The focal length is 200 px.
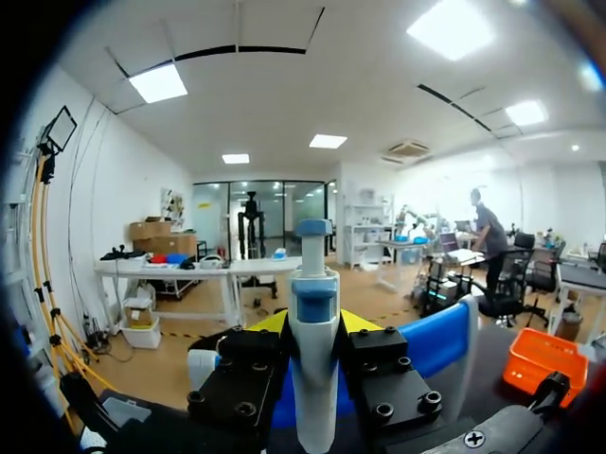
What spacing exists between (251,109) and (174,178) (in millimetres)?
2827

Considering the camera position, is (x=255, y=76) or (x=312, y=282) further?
(x=255, y=76)

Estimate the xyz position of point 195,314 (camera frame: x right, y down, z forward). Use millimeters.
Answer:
(-1201, 793, 1692)

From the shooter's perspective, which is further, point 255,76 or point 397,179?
point 397,179

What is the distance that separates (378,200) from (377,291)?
2600mm

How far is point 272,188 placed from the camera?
221.09 inches

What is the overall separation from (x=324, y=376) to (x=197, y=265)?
182.2 centimetres

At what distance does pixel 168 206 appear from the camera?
132.98 inches

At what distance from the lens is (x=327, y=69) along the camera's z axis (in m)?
1.494

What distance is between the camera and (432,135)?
2766 mm

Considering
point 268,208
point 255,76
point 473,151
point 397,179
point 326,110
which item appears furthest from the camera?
point 268,208

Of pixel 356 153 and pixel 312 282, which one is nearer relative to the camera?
pixel 312 282

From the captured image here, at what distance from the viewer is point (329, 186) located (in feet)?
19.393

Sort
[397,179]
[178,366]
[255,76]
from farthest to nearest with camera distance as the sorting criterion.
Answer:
[397,179]
[255,76]
[178,366]

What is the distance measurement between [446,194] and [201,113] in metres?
6.384

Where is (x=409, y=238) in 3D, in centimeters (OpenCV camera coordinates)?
(170.4, 3.3, 328.5)

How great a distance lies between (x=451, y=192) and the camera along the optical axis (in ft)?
16.036

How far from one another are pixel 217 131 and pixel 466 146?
4.614 m

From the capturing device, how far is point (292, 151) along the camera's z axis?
4.063 m

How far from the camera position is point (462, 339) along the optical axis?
0.545 ft

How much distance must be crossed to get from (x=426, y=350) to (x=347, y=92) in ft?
8.351

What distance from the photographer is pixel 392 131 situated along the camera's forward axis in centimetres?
287.6

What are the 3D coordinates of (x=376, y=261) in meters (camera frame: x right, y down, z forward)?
(1.520, 0.592, 4.665)
